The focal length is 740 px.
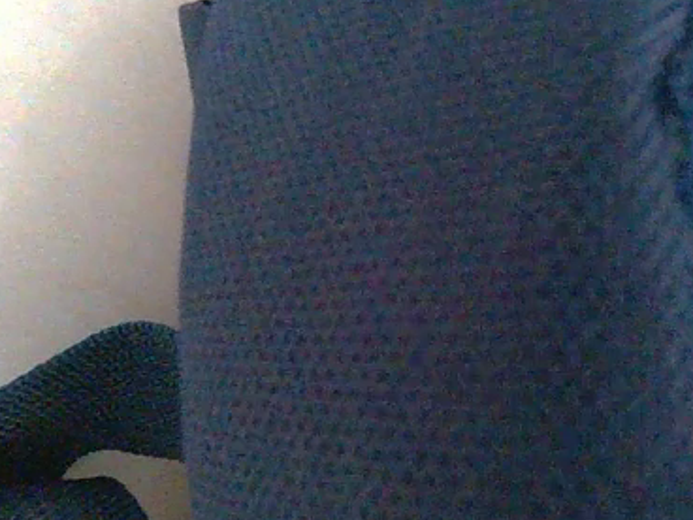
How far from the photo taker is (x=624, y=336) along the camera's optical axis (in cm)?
4.6

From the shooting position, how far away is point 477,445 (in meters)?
0.049

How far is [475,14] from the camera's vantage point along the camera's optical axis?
5.7cm

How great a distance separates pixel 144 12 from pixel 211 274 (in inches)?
3.14

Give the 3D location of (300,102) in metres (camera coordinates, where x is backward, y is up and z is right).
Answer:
(-0.063, 0.013, -0.004)

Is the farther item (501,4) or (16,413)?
(16,413)

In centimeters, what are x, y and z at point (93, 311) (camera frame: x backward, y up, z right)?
(-12.1, -0.8, -3.9)

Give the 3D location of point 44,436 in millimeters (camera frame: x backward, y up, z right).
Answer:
(-107, -25, -42)

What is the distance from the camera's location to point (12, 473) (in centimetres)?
10.7

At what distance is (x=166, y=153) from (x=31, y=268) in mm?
29

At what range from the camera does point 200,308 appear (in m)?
0.065

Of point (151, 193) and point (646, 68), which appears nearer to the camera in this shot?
point (646, 68)

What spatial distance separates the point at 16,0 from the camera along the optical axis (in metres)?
0.119

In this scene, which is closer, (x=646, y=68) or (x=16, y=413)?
(x=646, y=68)

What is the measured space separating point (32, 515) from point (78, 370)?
0.80 inches

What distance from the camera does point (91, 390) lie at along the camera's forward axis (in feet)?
0.360

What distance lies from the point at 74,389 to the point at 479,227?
0.076 m

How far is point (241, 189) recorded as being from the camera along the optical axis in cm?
6.5

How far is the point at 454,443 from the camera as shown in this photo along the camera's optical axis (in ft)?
0.162
